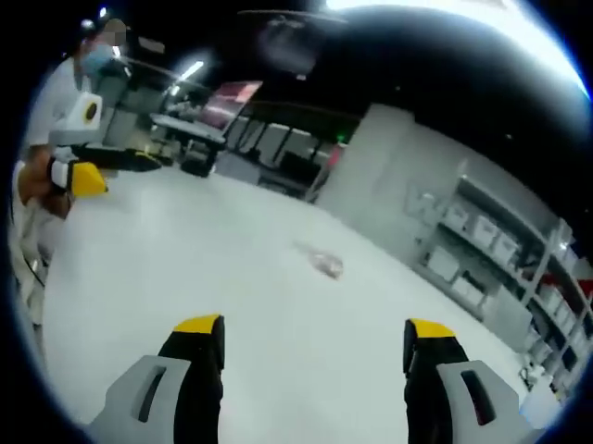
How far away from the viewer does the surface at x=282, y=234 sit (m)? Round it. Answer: It's 0.45 m away.
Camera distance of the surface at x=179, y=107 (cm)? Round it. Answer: Depth: 293 cm.
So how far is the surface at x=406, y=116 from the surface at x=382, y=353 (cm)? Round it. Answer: About 332 cm.
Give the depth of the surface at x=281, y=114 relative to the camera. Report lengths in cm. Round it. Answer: Maybe 397 cm.
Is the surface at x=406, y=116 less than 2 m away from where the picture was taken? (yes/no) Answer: no
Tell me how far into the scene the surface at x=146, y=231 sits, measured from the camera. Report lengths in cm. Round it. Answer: The depth is 19 cm.
